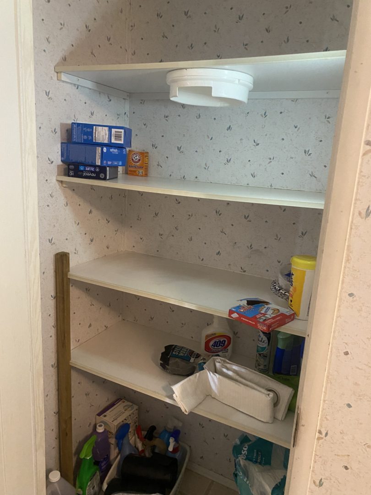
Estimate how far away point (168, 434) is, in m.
1.828
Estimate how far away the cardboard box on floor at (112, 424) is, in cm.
182.2
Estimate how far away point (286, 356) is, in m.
1.360
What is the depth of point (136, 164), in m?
1.630
